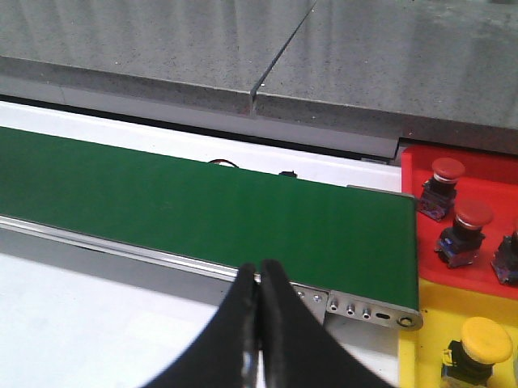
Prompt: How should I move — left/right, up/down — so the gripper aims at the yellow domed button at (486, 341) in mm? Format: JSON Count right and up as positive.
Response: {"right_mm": 175, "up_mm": -153}

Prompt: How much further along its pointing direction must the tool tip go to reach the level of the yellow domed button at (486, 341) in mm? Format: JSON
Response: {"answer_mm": 153}

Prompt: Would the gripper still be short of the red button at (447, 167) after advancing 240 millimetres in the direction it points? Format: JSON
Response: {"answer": true}

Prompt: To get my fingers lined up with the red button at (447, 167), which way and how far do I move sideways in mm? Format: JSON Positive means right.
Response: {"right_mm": 223}

